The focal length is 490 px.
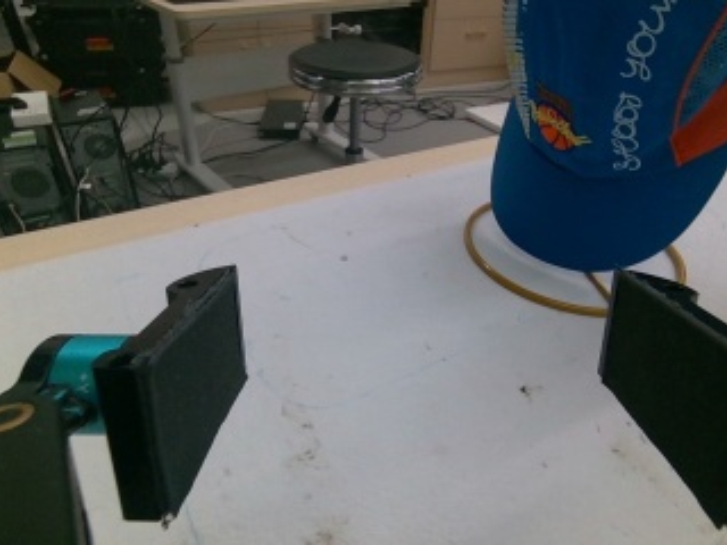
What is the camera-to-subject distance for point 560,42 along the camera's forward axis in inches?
10.01

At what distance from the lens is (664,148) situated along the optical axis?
0.869 feet

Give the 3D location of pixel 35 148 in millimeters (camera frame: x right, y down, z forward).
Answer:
(-827, -312, 1254)

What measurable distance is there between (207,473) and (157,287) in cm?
14.9

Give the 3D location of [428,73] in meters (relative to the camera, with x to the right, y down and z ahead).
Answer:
(0.368, -1.129, 2.788)

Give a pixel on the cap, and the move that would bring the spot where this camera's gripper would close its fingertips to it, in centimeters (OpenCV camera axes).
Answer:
[621, 112], offset (12.5, -9.3, 14.5)

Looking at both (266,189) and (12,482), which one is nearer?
(12,482)

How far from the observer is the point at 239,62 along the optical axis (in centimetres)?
178.4

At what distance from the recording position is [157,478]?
0.224ft

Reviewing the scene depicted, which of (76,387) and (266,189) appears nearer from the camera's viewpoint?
(76,387)

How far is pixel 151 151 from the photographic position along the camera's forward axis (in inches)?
76.82

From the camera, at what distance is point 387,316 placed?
1.012 feet

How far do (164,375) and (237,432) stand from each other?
0.606 ft

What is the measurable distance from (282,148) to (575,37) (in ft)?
6.63

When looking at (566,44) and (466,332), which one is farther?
(466,332)

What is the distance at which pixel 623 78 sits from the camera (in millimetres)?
246

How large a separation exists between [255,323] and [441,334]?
113 mm

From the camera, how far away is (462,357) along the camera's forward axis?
11.05 inches
